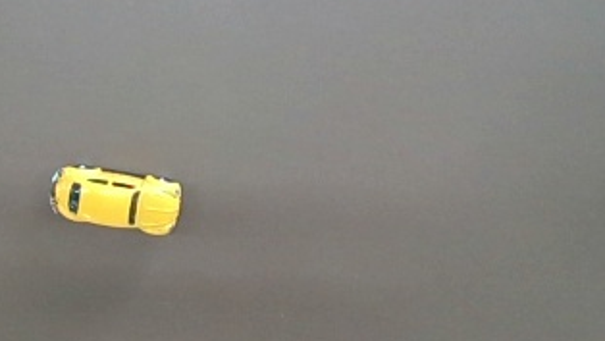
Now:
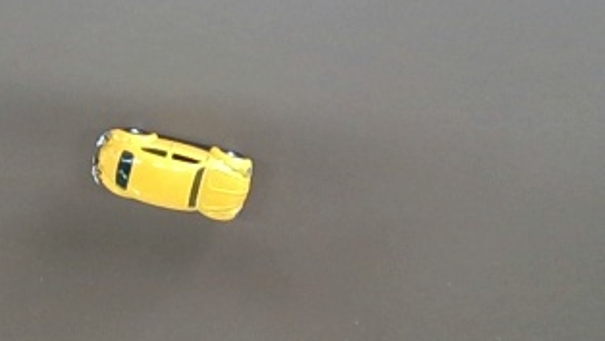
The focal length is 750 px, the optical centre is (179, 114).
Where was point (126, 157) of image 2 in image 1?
[75, 187]
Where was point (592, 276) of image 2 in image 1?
[473, 262]
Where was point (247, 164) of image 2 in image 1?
[176, 187]
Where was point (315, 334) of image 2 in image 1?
[248, 330]
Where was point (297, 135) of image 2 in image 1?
[216, 162]
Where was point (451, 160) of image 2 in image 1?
[344, 173]
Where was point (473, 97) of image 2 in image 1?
[354, 119]
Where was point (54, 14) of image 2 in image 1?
[11, 78]
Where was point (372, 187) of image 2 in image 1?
[282, 200]
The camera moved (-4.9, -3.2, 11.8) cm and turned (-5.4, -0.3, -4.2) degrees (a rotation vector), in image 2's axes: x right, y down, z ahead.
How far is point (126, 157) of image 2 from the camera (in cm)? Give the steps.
In image 1: (75, 187)
Lens distortion: small
Without the rotation = (75, 187) rotated by (5.4, 0.3, 4.2) degrees = (77, 109)
Disparity in x = 77 − 126 = -49 px
Pixels from centre = 77 − 179 = -102 px
Depth = (focal length × move right − pixels from centre × move ahead) ÷ disparity = (750 × (-4.9) − (-102) × 11.8) ÷ (-49) = (-3675 − (-1203.6)) ÷ (-49) = -2471.4 ÷ (-49) = 50.4 cm
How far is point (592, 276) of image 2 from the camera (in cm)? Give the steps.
In image 1: (473, 262)
Lens distortion: small
Without the rotation = (473, 262) rotated by (5.4, 0.3, 4.2) degrees = (464, 211)
Disparity in x = 464 − 592 = -128 px
Pixels from centre = 464 − 179 = 285 px
Depth = (focal length × move right − pixels from centre × move ahead) ÷ disparity = (750 × (-4.9) − 285 × 11.8) ÷ (-128) = (-3675 − 3363) ÷ (-128) = -7038 ÷ (-128) = 55.0 cm
